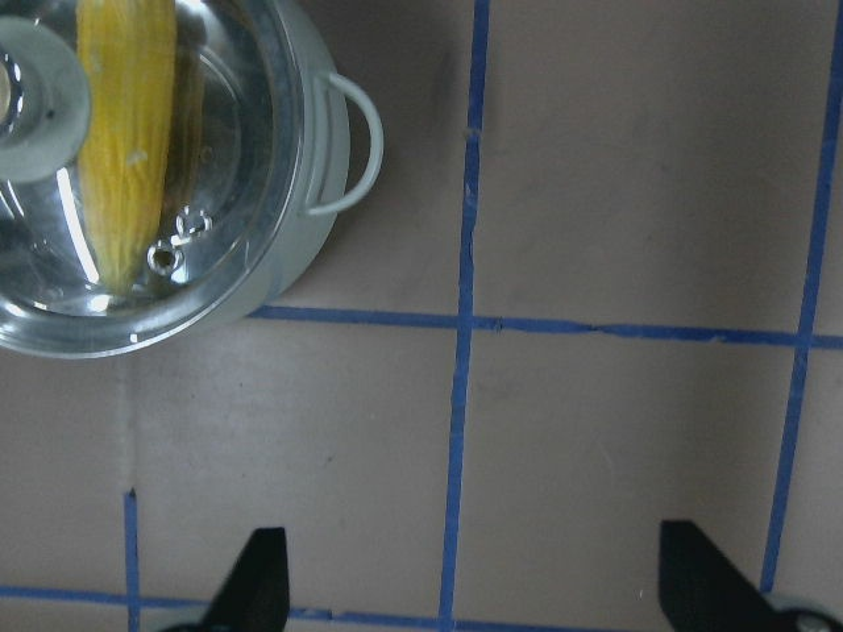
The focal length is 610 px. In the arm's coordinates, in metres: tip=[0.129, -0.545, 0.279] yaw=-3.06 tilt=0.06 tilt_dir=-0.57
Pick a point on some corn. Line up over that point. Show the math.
Corn: at (124, 36)
Spot straight below the gripper: (460, 366)
Error right in the image ≈ -0.176 m
Error up in the image ≈ 0.200 m
Image right, in the arm's axes = (cos(yaw), sin(yaw)) = (cos(-3.06), sin(-3.06)) = (-0.997, -0.082)
Image up, in the arm's axes = (-sin(yaw), cos(yaw)) = (0.082, -0.997)
Move = error right × image right + error up × image up = -0.176 × (-0.997, -0.082) + 0.200 × (0.082, -0.997) = (0.192, -0.185) m
New position = tip + move = (0.129, -0.545) + (0.192, -0.185) = (0.321, -0.730) m
Length of the move = √(0.192² + (-0.185)²) = 0.267 m
Lined up before the move (within 0.02 m)? 0.267 ≥ 0.02, so no
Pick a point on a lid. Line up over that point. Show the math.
Lid: at (150, 112)
Spot straight below the gripper: (460, 366)
Error right in the image ≈ -0.169 m
Error up in the image ≈ 0.161 m
Image right, in the arm's axes = (cos(yaw), sin(yaw)) = (cos(-3.06), sin(-3.06)) = (-0.997, -0.082)
Image up, in the arm's axes = (-sin(yaw), cos(yaw)) = (0.082, -0.997)
Move = error right × image right + error up × image up = -0.169 × (-0.997, -0.082) + 0.161 × (0.082, -0.997) = (0.182, -0.147) m
New position = tip + move = (0.129, -0.545) + (0.182, -0.147) = (0.311, -0.692) m
Length of the move = √(0.182² + (-0.147)²) = 0.234 m
Lined up before the move (within 0.02 m)? 0.234 ≥ 0.02, so no
